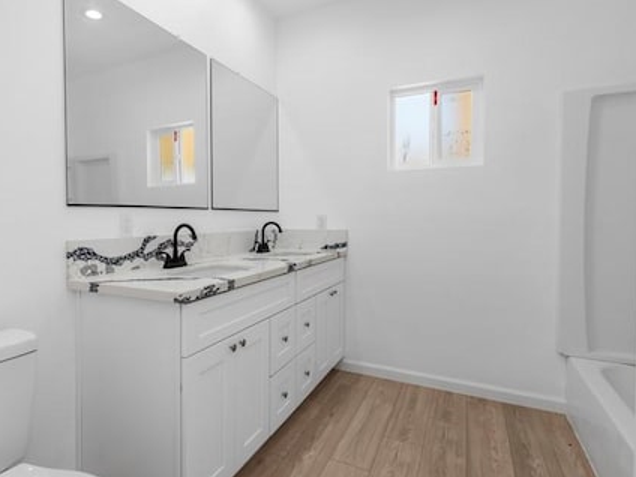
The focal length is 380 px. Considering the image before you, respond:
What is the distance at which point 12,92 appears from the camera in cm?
111

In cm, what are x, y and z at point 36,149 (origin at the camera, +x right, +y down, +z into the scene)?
(-102, -32, 120)

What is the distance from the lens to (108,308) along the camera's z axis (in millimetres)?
1286

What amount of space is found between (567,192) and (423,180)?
0.74 metres

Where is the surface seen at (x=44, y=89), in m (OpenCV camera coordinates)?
(-1.01, -0.55, 1.22)

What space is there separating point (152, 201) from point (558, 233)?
7.35 ft

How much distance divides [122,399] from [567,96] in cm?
266

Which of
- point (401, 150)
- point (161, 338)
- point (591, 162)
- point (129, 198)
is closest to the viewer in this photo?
point (161, 338)

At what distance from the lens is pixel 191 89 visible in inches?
78.7

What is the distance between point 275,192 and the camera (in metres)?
2.89

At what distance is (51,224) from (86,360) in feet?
1.77

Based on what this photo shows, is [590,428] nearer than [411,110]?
Yes

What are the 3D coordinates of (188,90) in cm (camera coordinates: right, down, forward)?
(-73, -83, 198)

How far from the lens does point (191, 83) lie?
1994 millimetres

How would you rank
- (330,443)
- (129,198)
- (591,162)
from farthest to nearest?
(591,162) → (330,443) → (129,198)

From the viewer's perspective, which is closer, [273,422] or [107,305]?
[107,305]

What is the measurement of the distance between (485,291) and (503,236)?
0.36 meters

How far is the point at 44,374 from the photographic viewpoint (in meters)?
1.26

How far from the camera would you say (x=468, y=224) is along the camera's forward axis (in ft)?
8.34

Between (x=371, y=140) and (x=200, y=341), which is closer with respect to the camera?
(x=200, y=341)

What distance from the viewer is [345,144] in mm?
2735

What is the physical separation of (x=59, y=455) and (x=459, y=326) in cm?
226

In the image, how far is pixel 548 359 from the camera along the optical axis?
8.10 feet
